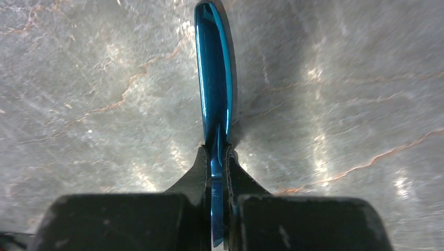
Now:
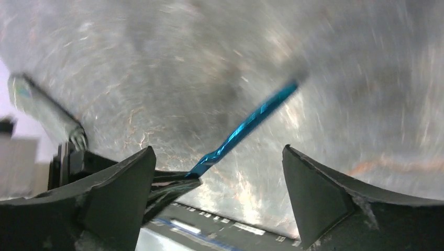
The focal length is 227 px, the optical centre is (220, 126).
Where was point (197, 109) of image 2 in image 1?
[54, 160]
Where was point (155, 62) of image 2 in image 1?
out of view
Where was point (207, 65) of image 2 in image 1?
[39, 117]
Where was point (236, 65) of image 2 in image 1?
[72, 117]
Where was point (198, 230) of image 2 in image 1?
out of view
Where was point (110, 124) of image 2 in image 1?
out of view
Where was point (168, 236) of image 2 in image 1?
out of view
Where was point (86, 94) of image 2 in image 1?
out of view
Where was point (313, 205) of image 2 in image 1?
on the gripper
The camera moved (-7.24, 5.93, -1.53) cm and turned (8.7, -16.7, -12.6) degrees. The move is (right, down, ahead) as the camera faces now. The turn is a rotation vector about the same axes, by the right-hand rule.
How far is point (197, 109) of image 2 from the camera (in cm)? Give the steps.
In image 1: (54, 160)
Lens distortion: small
With the camera's turn undone = (54, 160) rotated by (-8.7, 16.7, 12.6) degrees = (131, 162)
Disparity in x = 131 - 197 = -66 px
Pixels from centre = 131 - 220 = -89 px
Depth = (focal length * move right - pixels from centre * move ahead) / disparity = (227 * (-7.24) - (-89) * (-1.53)) / (-66) = (-1643.48 - 136.17) / (-66) = -1779.65 / (-66) = 27.0 cm
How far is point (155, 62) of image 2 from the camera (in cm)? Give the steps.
In image 1: out of view, so can't triangulate
Depth by eye ~ 27.0 cm
